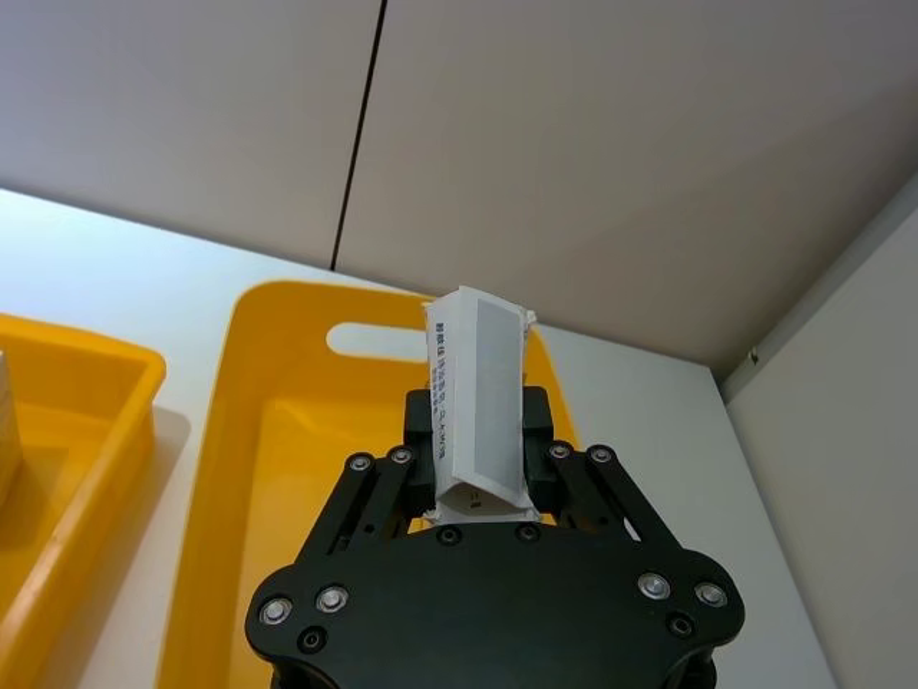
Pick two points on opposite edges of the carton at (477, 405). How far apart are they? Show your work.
Real size ≈ 2.6 cm
Edge pixels: (431, 405), (522, 405)
Apparent size = 522 − 431 = 91 px
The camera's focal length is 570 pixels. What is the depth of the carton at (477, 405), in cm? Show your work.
Distance = focal length × real size ÷ apparent size = 570 × 2.6 ÷ 91 = 16.3 cm
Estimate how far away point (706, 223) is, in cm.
47.4
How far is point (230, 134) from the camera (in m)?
0.440
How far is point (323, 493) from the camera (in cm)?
37.7
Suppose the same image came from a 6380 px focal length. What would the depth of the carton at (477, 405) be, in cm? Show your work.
Distance = focal length × real size ÷ apparent size = 6380 × 2.6 ÷ 91 = 182.3 cm
